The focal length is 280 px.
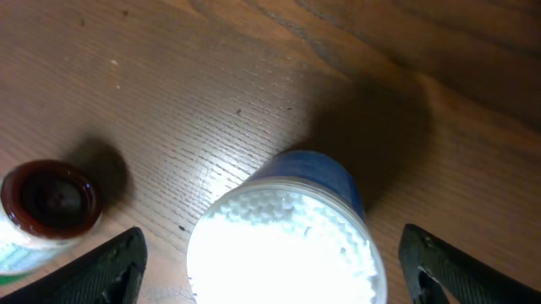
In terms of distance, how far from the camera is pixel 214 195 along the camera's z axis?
202 mm

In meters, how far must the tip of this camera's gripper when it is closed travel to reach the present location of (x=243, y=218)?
0.02

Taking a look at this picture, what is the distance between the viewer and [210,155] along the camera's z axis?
0.20 m

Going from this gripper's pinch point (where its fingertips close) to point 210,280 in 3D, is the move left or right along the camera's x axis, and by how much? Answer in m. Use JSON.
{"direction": "left", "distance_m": 0.023}

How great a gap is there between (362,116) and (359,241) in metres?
0.09

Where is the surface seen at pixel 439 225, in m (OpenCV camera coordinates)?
(0.106, 0.046, 0.167)

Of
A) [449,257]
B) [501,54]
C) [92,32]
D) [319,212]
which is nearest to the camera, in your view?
[449,257]

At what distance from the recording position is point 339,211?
10.1 cm

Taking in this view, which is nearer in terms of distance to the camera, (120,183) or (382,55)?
(382,55)

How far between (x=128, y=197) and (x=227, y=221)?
14.9 cm

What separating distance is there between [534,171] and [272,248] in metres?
0.15

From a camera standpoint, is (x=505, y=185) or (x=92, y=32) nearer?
(x=505, y=185)

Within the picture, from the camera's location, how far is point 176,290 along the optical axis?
22.8 cm

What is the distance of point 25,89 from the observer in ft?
0.74

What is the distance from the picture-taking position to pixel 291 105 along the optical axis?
176 mm

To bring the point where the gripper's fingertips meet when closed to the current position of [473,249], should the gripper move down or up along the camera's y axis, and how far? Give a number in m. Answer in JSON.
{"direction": "down", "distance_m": 0.025}

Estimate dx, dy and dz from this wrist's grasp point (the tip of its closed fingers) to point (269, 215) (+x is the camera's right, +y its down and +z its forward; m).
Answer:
(0.001, -0.010, 0.012)

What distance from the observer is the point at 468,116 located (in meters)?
0.15

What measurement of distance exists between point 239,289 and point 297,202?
0.04 m

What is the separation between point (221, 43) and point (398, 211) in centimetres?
15.6

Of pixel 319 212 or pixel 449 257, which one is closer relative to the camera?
pixel 449 257

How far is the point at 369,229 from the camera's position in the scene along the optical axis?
0.584 feet

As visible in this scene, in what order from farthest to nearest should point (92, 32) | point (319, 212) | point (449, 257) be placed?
point (92, 32) > point (319, 212) > point (449, 257)

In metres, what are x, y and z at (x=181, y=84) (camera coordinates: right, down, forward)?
(-0.061, -0.047, 0.192)

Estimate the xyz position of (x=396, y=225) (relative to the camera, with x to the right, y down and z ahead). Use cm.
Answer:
(8.1, 4.7, 17.3)

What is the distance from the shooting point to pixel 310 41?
166mm

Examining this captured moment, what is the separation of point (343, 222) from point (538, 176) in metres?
0.13
